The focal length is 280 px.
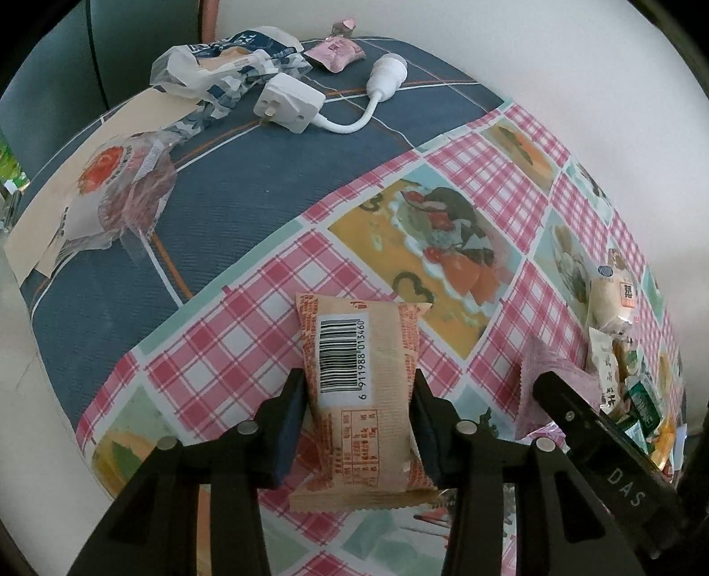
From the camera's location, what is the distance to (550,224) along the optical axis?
0.232 meters

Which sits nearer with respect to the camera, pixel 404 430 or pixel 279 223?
pixel 404 430

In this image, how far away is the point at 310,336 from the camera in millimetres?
110

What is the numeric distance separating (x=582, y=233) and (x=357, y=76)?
0.334 m

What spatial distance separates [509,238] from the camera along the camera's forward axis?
20.0cm

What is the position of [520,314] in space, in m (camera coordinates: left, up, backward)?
(-0.119, -0.018, -0.172)

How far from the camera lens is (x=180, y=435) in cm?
9.4

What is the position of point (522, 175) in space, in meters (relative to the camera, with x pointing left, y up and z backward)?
(-0.192, 0.133, -0.255)

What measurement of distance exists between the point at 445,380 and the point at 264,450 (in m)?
0.106

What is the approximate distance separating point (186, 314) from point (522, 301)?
0.217 m

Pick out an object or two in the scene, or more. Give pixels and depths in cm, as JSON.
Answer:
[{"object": "orange snack packet", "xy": [364, 392], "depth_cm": 9.3}, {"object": "white plug adapter", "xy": [288, 103], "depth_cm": 16.2}, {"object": "checked tablecloth", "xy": [247, 356], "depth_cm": 12.0}]

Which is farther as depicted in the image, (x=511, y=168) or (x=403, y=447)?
(x=511, y=168)

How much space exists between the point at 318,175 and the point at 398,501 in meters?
0.189

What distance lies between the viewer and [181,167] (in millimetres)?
154

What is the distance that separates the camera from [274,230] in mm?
151

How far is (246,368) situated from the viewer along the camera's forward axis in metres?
0.117

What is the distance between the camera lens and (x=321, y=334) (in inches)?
4.27

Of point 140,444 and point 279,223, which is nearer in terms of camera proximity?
point 140,444
